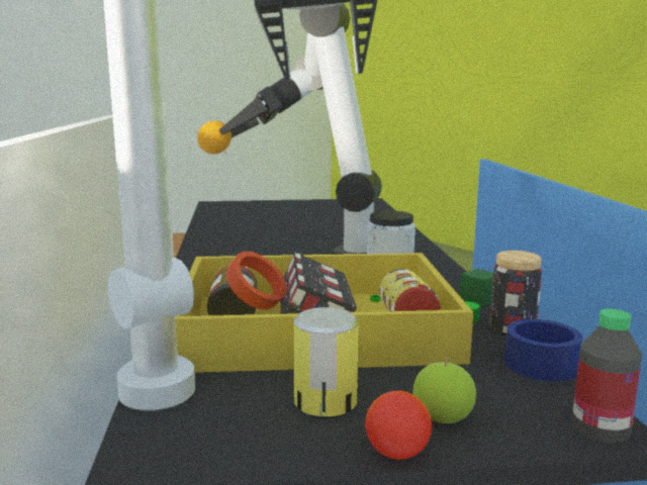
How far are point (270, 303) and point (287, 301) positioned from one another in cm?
3.0

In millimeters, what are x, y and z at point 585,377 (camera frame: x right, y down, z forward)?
(282, 145, 674)

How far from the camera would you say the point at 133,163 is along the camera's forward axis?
0.67 m

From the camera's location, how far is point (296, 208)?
1.90m

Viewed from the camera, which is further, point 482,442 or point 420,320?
point 420,320

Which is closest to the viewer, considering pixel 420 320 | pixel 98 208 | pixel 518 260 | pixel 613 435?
pixel 613 435

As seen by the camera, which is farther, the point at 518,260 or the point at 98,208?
the point at 98,208

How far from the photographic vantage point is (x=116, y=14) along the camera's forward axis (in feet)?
2.10

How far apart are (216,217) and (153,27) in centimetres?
112.9

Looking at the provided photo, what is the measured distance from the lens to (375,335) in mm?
835

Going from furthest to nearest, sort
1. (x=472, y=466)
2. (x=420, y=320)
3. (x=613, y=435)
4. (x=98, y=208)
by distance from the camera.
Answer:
(x=98, y=208) > (x=420, y=320) > (x=613, y=435) > (x=472, y=466)

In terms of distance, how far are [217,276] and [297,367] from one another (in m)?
0.34

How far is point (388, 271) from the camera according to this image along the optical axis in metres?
1.12

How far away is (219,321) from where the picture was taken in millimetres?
813

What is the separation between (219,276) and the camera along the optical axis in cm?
100.2

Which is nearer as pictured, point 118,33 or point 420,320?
point 118,33

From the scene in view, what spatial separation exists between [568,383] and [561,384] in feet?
0.03

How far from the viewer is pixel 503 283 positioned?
93.5 cm

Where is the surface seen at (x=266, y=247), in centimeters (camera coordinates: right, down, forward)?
(-13.3, 1.1, 145.7)

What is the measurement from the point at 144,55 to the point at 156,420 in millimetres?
401

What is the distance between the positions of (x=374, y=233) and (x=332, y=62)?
34.0 cm

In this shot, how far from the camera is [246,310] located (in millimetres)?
953

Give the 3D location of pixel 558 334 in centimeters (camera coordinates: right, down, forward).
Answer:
(32.5, 12.8, 86.9)
